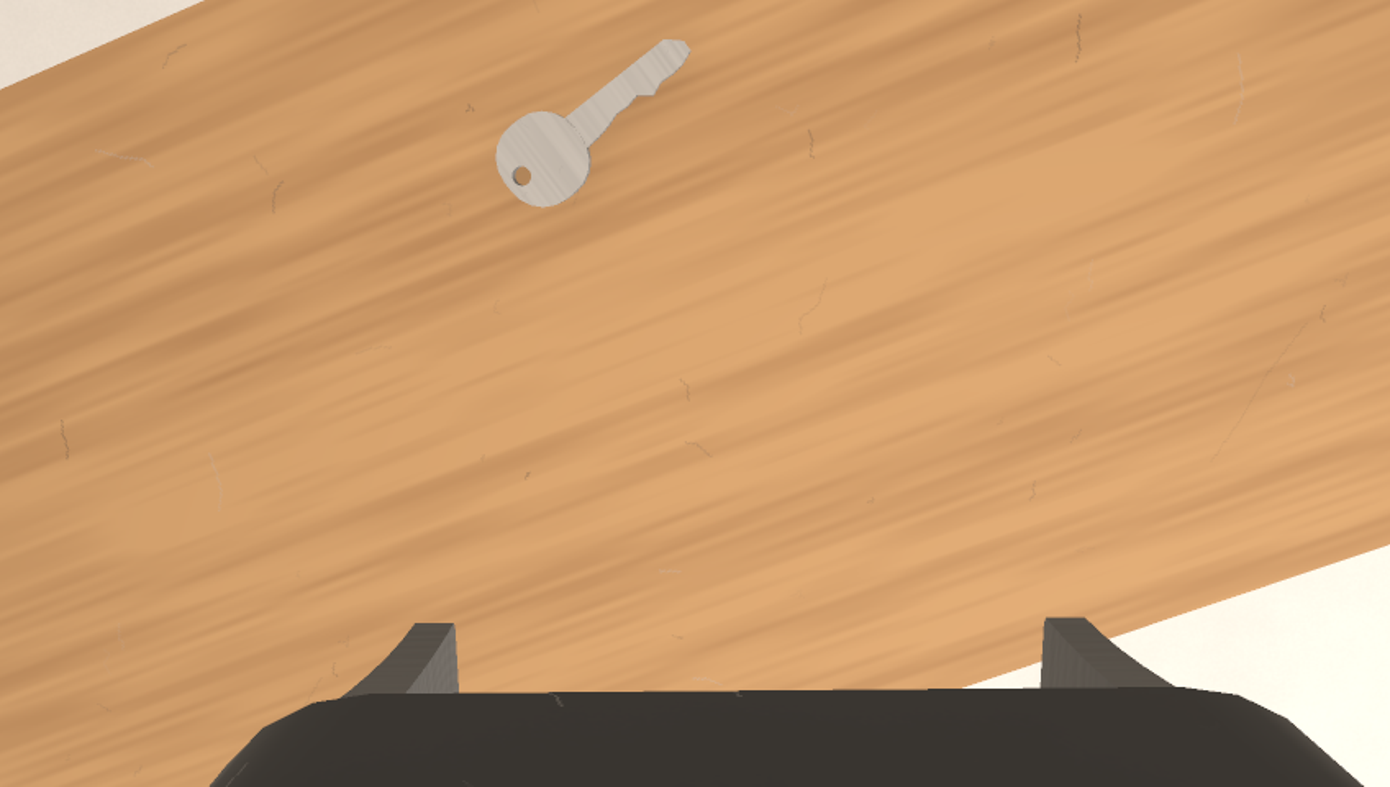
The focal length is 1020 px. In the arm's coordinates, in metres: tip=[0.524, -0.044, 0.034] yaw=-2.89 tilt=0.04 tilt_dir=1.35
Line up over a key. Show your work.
Key: at (572, 135)
Spot straight below the gripper: (738, 505)
Offset right in the image: about -0.035 m
Offset up in the image: about 0.082 m
Image right, in the arm's axes = (cos(yaw), sin(yaw)) = (cos(-2.89), sin(-2.89)) = (-0.969, -0.249)
Image up, in the arm's axes = (-sin(yaw), cos(yaw)) = (0.249, -0.969)
Move = offset right * image right + offset up * image up = -0.035 * (-0.969, -0.249) + 0.082 * (0.249, -0.969) = (0.054, -0.071) m
Goal = tip + move = (0.524, -0.044) + (0.054, -0.071) = (0.578, -0.115) m
Length of the move = sqrt(0.054^2 + (-0.071)^2) = 0.089 m
Already lined up (within 0.02 m)? 0.089 >= 0.02, so no
